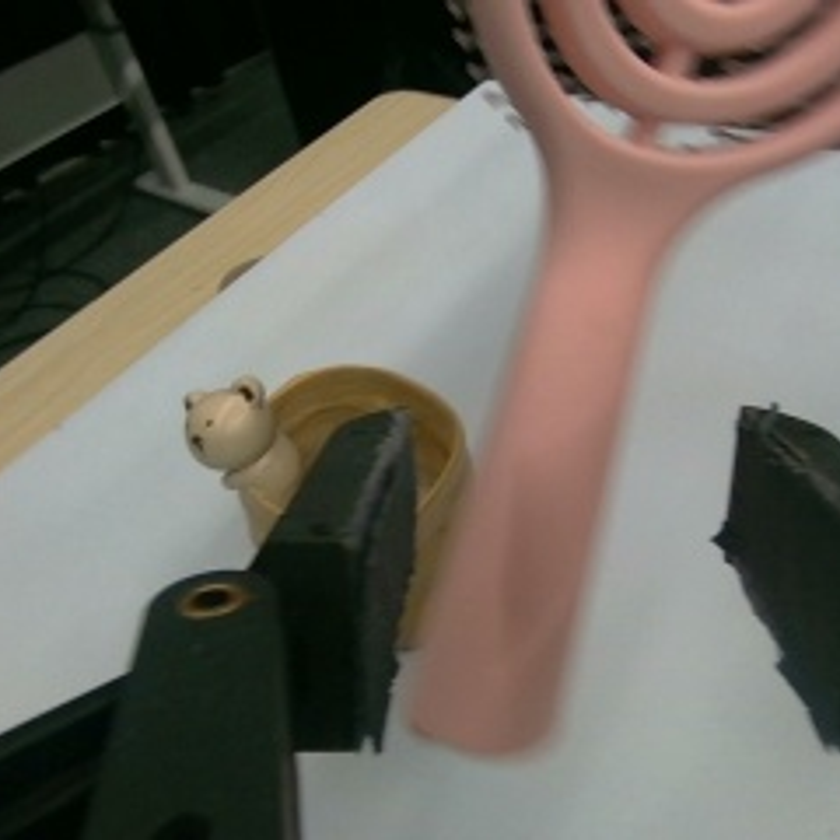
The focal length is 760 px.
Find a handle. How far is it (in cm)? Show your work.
Position in the image: (505, 603)
Edges: (483, 459), (602, 488)
Size in the image = sqrt((602 - 483)^2 + (488 - 459)^2) = 122 px
True size ≈ 2.0 cm
Depth = focal length * true size / size in the image = 760 * 2.0 / 122 = 12.5 cm
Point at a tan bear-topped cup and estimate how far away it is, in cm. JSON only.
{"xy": [330, 393], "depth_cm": 27.3}
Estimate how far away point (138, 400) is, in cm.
38.3
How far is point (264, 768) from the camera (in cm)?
5.0
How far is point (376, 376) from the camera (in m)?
0.267
